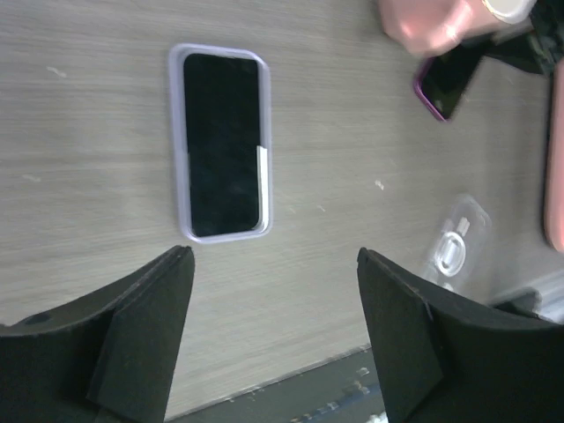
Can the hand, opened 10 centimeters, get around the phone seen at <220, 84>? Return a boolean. true
